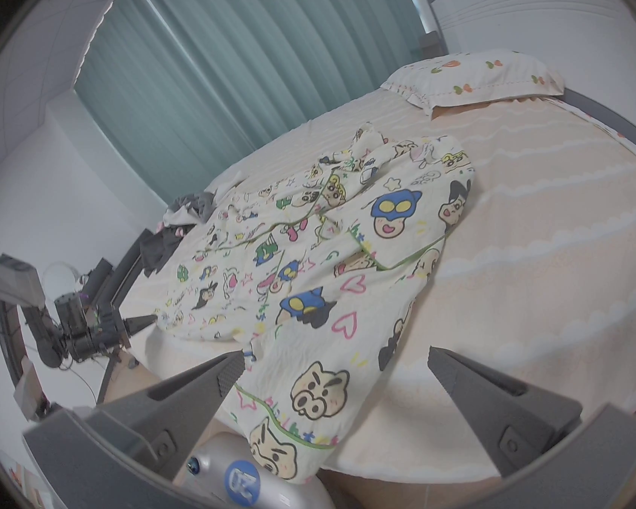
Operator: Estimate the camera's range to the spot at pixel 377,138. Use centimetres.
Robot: The distance from the camera to the spot at pixel 377,138 comes out to 29.4 cm.
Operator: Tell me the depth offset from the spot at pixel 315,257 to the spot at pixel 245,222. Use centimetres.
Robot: The camera's distance to the spot at pixel 245,222 is greater than its distance to the spot at pixel 315,257 by 20.4 cm.
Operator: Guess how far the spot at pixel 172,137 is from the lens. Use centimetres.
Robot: The range from the camera to the spot at pixel 172,137 is 157.2 cm.
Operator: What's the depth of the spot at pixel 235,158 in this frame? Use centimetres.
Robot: From the viewpoint of this photo, the spot at pixel 235,158 is 172.9 cm away.
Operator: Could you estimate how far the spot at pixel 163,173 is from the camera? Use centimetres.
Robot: The spot at pixel 163,173 appears at a camera distance of 191.9 cm.
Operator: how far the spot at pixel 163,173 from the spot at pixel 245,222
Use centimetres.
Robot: The Euclidean distance from the spot at pixel 163,173 to the spot at pixel 245,222 measures 246.5 cm.
